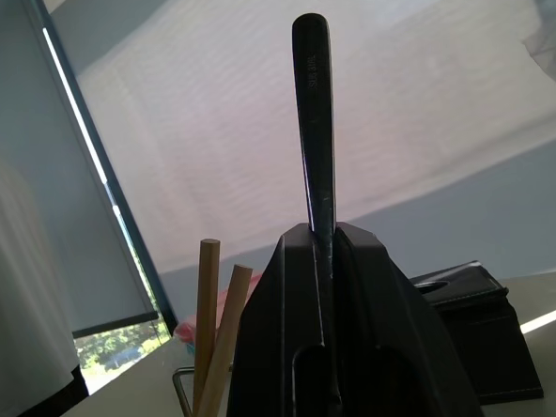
Is the spot at pixel (254, 131) or the metal spoon at (313, 124) the nearer one? The metal spoon at (313, 124).
Is the spot at pixel (384, 87) or the spot at pixel (191, 96) the nearer one? The spot at pixel (384, 87).
Is the spot at pixel (161, 287) or the spot at pixel (506, 126) the nearer one? The spot at pixel (506, 126).
